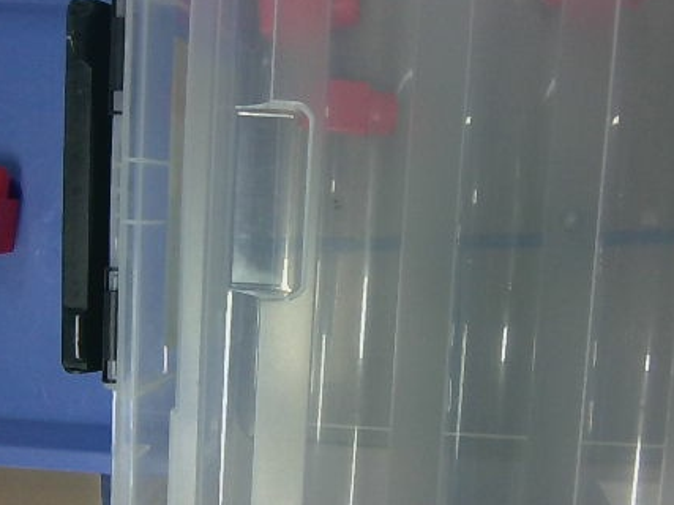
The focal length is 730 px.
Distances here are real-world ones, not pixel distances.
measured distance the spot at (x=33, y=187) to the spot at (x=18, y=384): 14 centimeters
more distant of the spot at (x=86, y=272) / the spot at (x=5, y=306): the spot at (x=5, y=306)
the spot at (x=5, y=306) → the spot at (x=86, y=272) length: 21 centimeters
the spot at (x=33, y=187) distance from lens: 50 centimeters
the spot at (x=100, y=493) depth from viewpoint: 51 centimeters
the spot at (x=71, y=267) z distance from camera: 34 centimeters
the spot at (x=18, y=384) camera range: 51 centimeters
